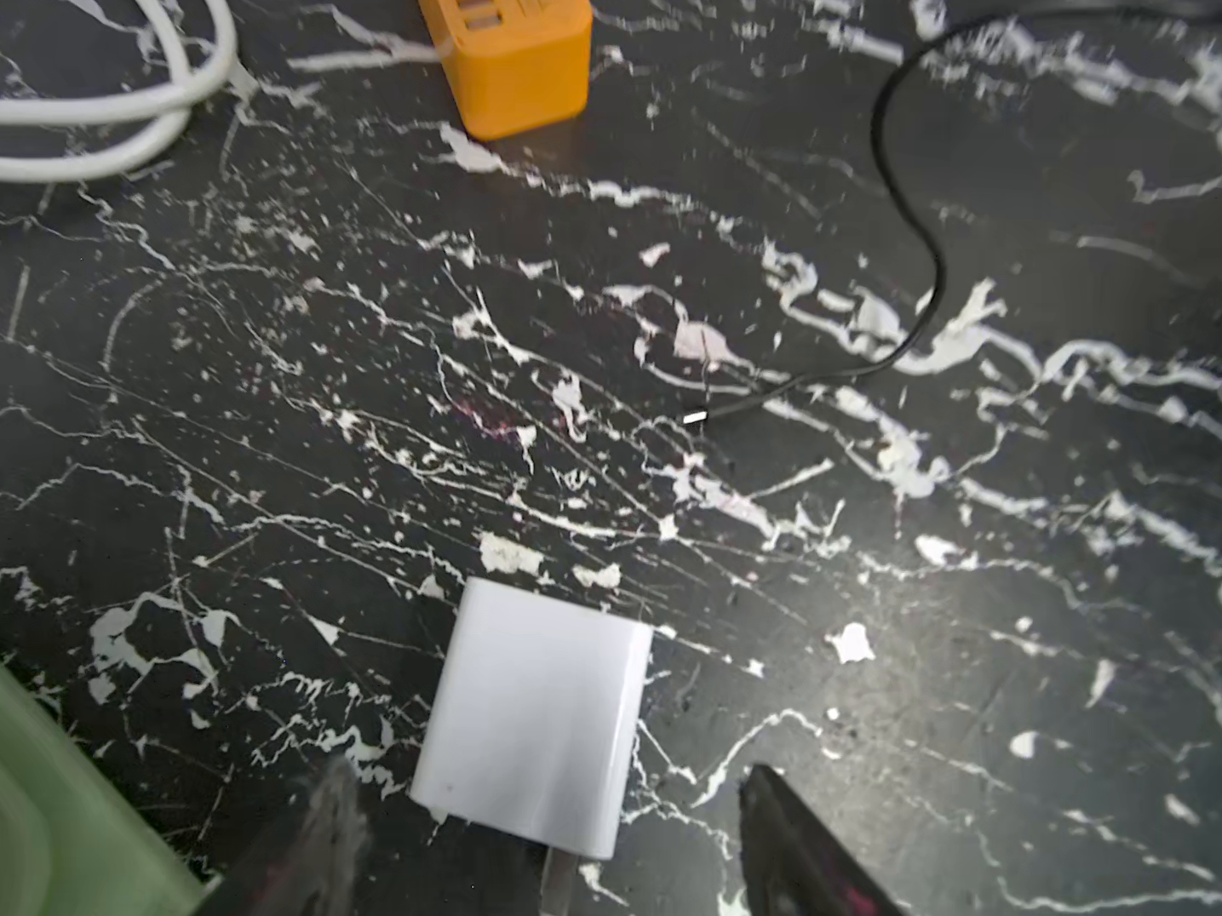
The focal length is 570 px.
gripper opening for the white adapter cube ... 4.8 centimetres
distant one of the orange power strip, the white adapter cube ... The orange power strip
